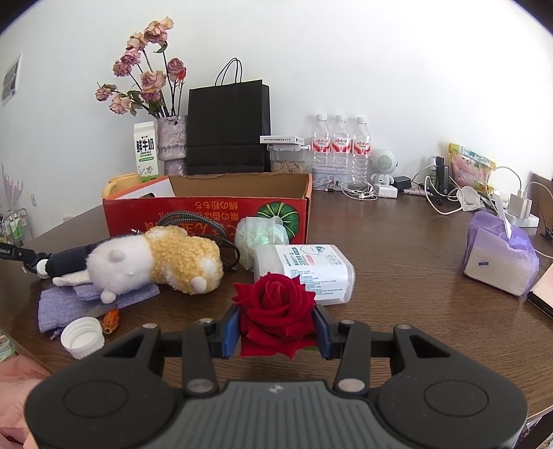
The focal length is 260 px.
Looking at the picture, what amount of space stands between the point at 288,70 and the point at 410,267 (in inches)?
28.16

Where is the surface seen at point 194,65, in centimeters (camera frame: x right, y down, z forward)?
(-28.9, -64.4, 69.8)

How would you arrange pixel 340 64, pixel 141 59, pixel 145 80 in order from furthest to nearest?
pixel 141 59 → pixel 340 64 → pixel 145 80

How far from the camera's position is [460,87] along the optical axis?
0.569m

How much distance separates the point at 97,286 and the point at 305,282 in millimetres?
184

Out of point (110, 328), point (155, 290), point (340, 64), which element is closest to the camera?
point (110, 328)

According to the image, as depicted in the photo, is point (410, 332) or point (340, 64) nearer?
point (410, 332)

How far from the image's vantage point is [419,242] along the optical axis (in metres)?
0.365

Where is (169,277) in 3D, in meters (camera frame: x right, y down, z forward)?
(-0.097, 0.026, 0.218)

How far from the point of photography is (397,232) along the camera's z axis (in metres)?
0.401

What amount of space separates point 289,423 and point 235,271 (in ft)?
0.805

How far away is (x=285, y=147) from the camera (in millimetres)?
661

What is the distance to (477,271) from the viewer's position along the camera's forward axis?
0.807 ft

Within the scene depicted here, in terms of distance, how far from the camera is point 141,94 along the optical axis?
581 millimetres

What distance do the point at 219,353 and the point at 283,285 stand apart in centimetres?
5.0

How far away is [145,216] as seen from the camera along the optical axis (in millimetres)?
337

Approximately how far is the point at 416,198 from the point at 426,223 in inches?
10.10

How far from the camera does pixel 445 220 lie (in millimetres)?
479

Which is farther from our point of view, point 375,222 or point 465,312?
point 375,222

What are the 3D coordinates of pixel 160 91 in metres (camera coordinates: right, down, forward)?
(-0.351, -0.480, 0.612)

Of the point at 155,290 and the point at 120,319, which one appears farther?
the point at 155,290

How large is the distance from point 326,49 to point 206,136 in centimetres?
47.7

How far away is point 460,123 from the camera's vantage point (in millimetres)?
626
